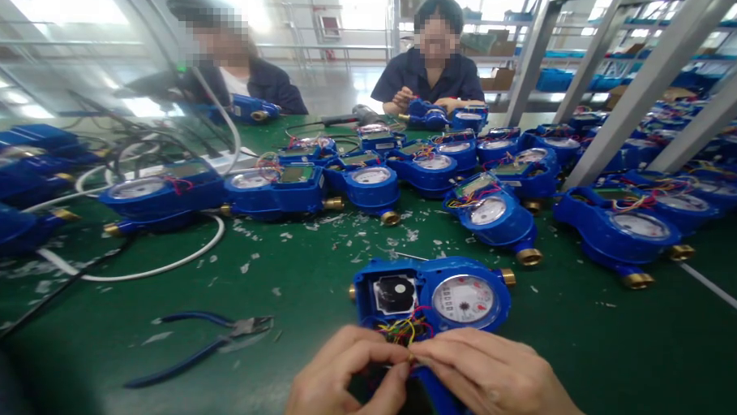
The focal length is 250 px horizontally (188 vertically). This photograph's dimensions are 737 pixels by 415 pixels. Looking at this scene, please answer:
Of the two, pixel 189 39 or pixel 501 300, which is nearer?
pixel 501 300

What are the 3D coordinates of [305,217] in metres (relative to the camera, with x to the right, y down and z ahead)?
(-0.109, 0.024, 0.487)

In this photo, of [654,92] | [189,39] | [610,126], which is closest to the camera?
[654,92]

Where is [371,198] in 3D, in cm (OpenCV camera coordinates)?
(0.8, -1.9, 41.5)

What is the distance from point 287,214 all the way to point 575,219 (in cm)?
48.0

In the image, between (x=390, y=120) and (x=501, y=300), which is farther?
(x=390, y=120)

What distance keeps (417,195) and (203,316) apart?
0.39m

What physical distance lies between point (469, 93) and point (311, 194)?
102.7 centimetres

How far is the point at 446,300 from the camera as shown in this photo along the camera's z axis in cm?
23.9

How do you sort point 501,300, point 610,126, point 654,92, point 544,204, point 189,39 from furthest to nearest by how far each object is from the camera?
point 189,39 > point 544,204 > point 610,126 > point 654,92 > point 501,300

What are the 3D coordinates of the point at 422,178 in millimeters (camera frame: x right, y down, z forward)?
(97, -70, 433)

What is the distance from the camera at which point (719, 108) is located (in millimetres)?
266

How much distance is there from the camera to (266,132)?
93.0 cm

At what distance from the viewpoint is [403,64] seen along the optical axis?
0.99m

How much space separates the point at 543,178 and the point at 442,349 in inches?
14.60

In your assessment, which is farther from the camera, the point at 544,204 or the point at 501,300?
the point at 544,204

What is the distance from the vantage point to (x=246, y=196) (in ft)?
1.38

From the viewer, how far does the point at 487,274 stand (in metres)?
0.22

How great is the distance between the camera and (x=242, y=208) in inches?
17.83

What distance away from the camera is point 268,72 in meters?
1.14

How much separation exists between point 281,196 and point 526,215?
0.36 metres

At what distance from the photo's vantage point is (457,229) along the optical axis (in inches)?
16.40

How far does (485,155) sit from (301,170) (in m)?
0.36
